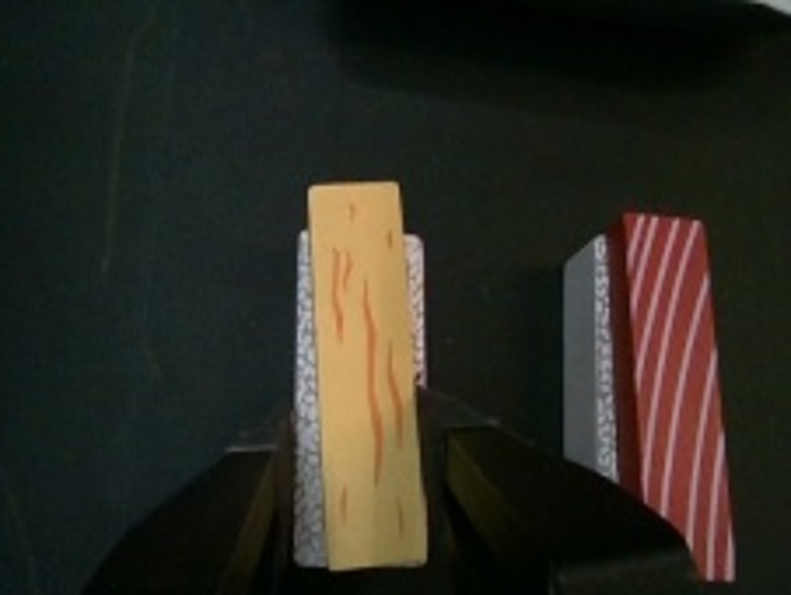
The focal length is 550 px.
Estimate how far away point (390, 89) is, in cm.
18.2
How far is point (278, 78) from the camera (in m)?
0.180
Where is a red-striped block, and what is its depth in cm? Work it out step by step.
Position in the image: (666, 344)
Edges: (617, 402), (718, 393)
Size in the image = sqrt((718 - 617)^2 + (402 - 393)^2) = 101 px
Actual size ≈ 2.6 cm
Distance from the camera = focal length * actual size / size in the image = 550 * 2.6 / 101 = 14.2 cm
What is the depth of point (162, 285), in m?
0.169
